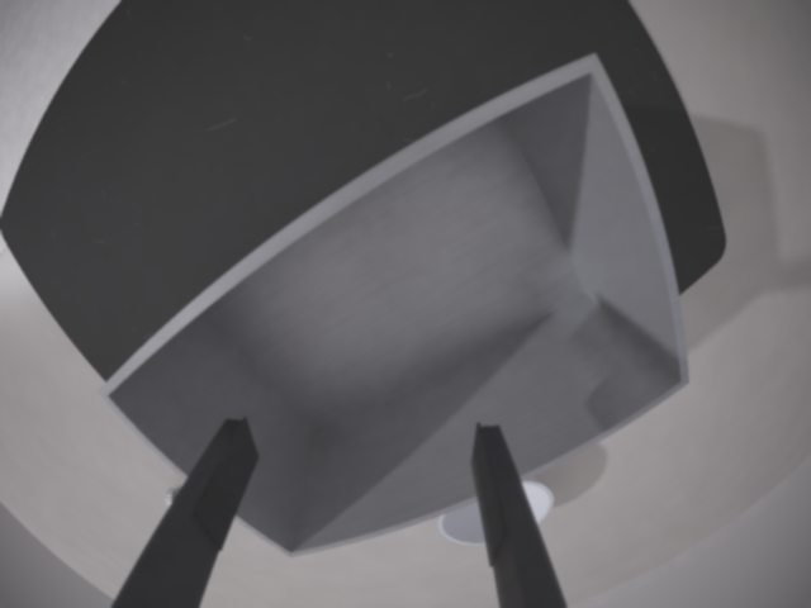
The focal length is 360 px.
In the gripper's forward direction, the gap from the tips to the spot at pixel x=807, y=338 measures 10.3 cm.
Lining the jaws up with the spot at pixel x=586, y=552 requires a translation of 21.8 cm right and 30.2 cm down.
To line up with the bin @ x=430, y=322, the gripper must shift right.
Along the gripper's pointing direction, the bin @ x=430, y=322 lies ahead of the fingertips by 8.6 cm.
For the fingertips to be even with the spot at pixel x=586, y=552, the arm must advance 10.3 cm.
